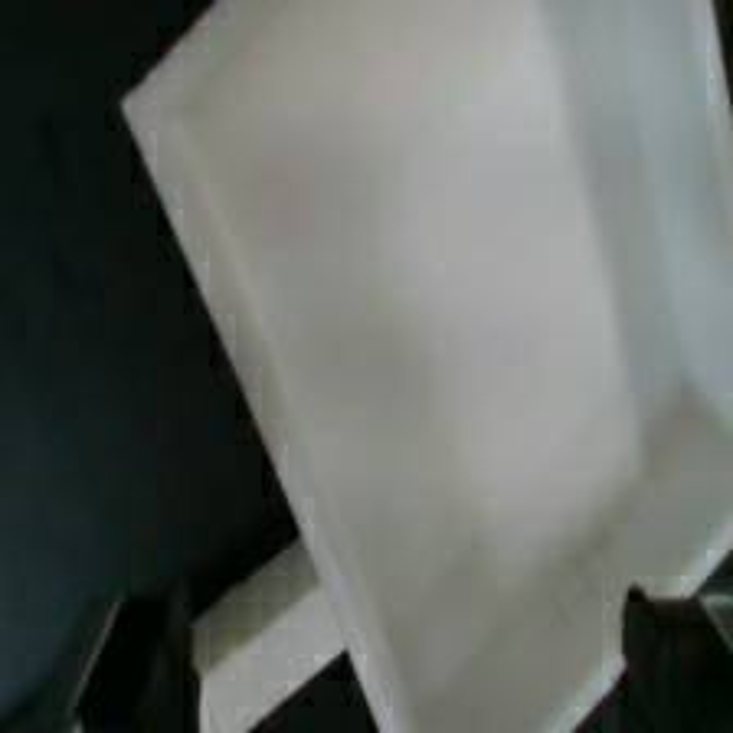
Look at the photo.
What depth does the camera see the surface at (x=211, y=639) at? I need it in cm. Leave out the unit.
21.4
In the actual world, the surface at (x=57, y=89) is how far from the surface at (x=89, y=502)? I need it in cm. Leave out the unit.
9.0
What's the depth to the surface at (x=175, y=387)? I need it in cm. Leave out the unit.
21.0
